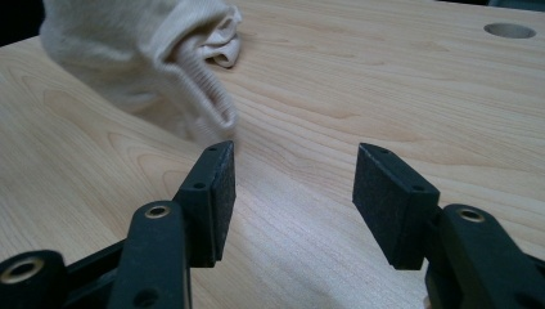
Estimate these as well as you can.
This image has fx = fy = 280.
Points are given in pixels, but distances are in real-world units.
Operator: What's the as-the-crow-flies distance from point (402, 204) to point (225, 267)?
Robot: about 9.5 cm
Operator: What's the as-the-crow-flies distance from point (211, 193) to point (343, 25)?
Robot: about 35.9 cm
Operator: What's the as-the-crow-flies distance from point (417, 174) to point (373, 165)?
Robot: about 1.3 cm
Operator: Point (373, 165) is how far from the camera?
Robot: about 9.0 cm
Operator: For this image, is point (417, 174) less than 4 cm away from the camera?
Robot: nope
